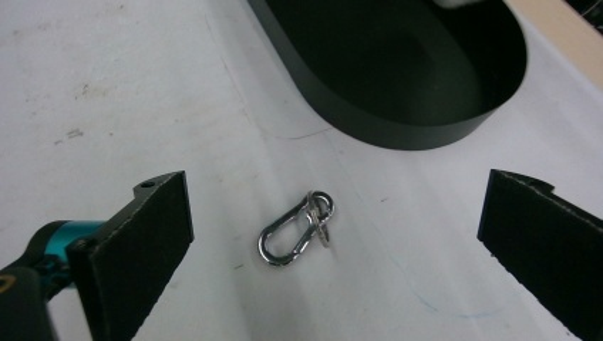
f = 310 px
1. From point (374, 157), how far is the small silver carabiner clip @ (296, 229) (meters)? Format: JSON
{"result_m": 0.066}
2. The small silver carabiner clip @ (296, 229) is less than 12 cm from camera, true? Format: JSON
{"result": false}
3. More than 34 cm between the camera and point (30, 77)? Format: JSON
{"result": false}
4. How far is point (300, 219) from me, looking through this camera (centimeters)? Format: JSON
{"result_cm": 17.2}
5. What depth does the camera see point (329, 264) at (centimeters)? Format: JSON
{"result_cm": 16.3}
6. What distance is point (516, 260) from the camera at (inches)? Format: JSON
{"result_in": 3.2}
